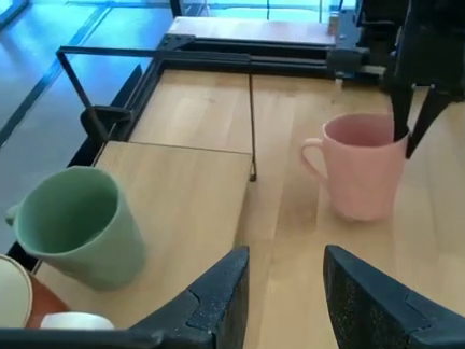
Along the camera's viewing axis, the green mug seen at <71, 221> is 33 centimetres out.
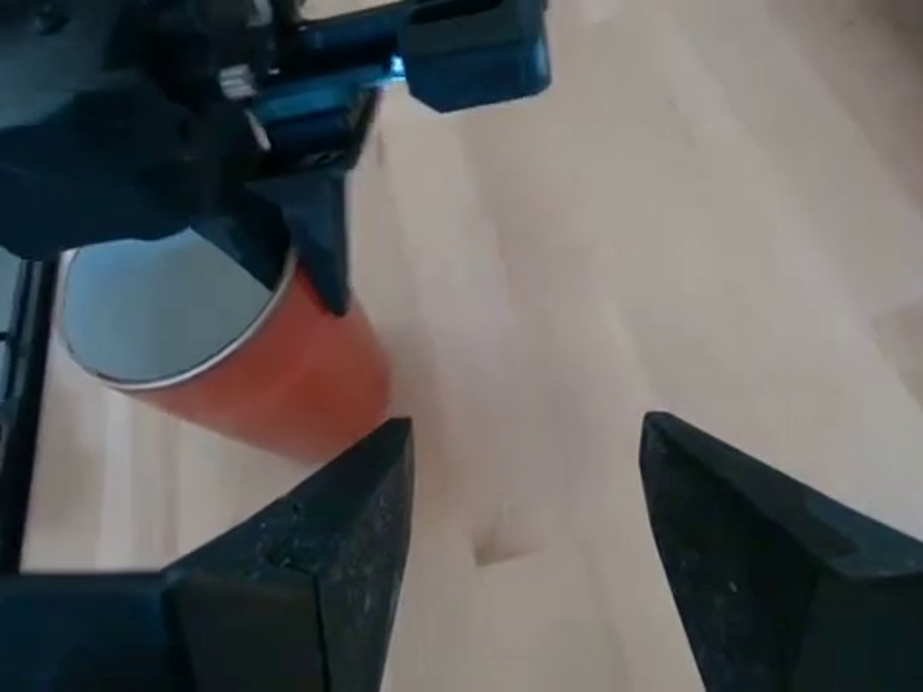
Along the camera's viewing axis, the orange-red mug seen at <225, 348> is 20 centimetres out.
